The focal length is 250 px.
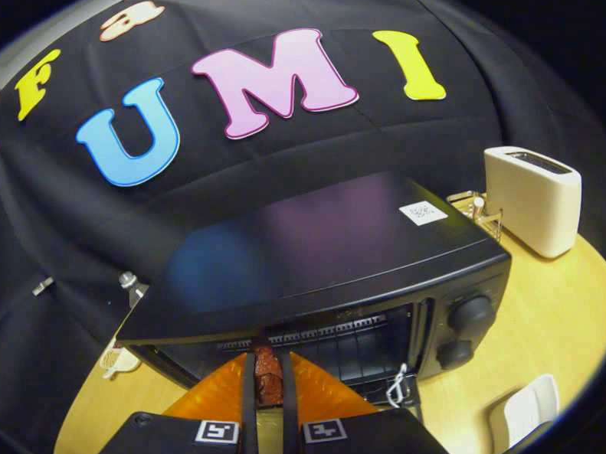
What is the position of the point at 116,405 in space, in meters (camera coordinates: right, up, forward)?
(-0.336, -0.375, 0.243)

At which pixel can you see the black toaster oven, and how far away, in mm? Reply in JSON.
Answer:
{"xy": [320, 259], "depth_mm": 181}

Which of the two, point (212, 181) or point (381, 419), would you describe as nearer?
point (381, 419)

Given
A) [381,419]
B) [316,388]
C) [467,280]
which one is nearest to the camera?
[381,419]

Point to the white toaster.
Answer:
(535, 198)

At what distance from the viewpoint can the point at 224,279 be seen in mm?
196

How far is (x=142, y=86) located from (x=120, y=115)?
111 millimetres

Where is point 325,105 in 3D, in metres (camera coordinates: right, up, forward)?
(0.068, 0.350, 0.558)

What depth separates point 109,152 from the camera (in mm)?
532

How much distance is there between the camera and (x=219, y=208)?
647 mm

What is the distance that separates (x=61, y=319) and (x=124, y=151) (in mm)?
737

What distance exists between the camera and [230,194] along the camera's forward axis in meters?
0.634

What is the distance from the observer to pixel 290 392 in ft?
0.282

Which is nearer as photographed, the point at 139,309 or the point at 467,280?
the point at 467,280

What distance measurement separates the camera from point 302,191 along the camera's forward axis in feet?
2.129

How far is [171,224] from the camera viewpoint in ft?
2.126

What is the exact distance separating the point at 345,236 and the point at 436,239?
73 millimetres

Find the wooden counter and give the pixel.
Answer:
[542,321]

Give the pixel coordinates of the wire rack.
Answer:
(335,344)

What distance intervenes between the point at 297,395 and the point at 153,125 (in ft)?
2.327

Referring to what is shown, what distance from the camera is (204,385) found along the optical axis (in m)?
0.086
